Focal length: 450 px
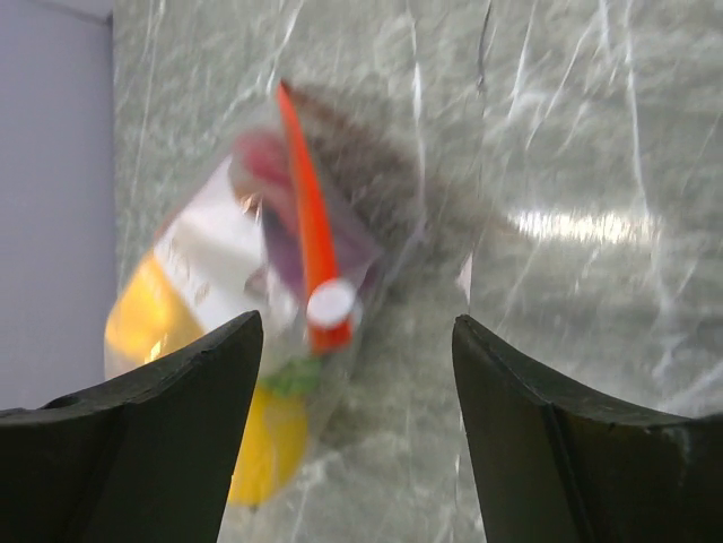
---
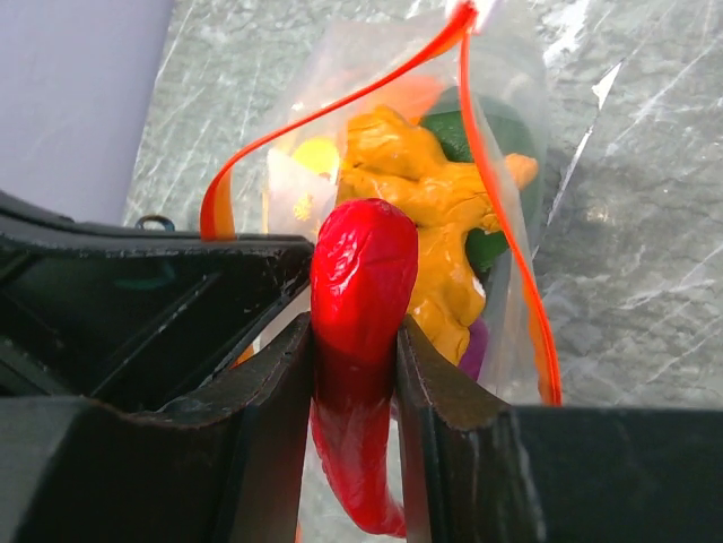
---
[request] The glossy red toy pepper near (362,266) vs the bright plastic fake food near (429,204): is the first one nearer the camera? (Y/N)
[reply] Y
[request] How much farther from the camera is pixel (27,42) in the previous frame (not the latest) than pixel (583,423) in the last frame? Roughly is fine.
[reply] 49 centimetres
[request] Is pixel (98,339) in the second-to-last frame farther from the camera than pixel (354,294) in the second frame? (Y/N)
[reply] Y
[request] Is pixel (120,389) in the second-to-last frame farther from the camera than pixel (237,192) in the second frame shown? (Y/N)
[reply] N
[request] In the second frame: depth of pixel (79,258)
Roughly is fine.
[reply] 12 centimetres
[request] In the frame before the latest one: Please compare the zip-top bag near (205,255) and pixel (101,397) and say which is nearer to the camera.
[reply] pixel (101,397)
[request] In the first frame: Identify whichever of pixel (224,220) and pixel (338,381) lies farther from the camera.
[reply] pixel (338,381)
